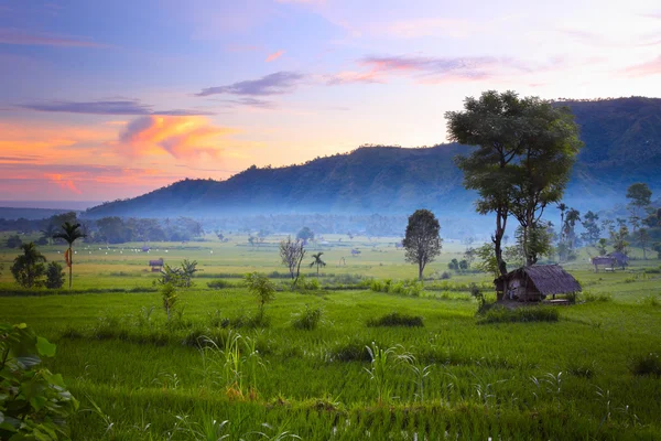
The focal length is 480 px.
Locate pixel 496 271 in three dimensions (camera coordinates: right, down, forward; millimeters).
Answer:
(10207, 3154, 29484)

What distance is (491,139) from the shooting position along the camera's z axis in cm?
2853

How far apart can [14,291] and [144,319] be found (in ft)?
75.0

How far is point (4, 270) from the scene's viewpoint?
5128 cm

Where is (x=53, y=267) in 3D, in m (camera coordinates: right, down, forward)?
(-26.63, 4.50, 46.03)

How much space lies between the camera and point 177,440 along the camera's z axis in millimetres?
4871

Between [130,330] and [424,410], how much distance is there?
9308 mm

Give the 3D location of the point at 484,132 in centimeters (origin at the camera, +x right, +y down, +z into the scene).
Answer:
(907, -517, 2827)

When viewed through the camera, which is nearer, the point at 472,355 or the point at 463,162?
the point at 472,355

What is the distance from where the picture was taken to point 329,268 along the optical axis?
79000 millimetres

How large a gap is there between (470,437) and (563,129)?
26.9 meters

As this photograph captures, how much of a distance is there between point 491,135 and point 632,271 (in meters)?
36.3

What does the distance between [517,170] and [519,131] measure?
2587 millimetres

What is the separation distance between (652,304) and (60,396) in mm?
26424

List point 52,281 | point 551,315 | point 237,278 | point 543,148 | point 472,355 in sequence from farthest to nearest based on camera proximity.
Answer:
point 237,278 > point 52,281 > point 543,148 > point 551,315 > point 472,355

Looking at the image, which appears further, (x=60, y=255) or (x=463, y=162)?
(x=60, y=255)

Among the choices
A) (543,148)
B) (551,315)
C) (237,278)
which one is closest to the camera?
(551,315)

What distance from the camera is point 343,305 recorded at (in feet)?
83.8

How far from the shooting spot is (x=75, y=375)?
8.45m

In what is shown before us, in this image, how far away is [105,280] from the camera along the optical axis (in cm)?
4647

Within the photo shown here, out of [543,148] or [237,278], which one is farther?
[237,278]

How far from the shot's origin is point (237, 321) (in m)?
16.3

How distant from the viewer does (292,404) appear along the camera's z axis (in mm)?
6152
